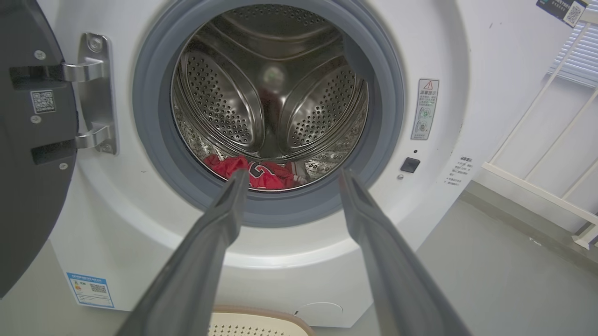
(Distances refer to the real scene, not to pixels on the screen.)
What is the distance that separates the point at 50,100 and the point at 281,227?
32.6 centimetres

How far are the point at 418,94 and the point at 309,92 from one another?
1.416 feet

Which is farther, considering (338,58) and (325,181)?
(338,58)

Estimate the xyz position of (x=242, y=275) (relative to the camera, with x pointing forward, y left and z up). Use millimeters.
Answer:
(413, 99, -205)

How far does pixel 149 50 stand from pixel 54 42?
0.260 ft

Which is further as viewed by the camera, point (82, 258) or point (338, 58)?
point (338, 58)

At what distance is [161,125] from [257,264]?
277 millimetres

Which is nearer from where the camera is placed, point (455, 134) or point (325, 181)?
point (455, 134)

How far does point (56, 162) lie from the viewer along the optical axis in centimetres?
23.1

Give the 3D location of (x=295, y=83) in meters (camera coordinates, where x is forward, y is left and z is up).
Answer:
(0.663, 0.005, 0.226)

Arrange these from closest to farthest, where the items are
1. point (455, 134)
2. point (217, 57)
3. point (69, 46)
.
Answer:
point (69, 46) → point (455, 134) → point (217, 57)

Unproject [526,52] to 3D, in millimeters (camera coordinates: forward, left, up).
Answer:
(251, -268, 128)

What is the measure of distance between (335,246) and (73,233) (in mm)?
425

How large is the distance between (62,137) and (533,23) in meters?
0.522

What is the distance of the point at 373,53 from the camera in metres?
0.258

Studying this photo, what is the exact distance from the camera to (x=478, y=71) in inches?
10.19

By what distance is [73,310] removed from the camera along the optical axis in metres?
0.459

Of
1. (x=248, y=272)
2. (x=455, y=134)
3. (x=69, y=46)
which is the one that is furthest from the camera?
(x=248, y=272)

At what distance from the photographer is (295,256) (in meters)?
0.418

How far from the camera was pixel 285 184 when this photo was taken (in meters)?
0.528

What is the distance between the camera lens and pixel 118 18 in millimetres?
228

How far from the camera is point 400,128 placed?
0.312 metres

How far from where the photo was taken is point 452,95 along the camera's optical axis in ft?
0.939
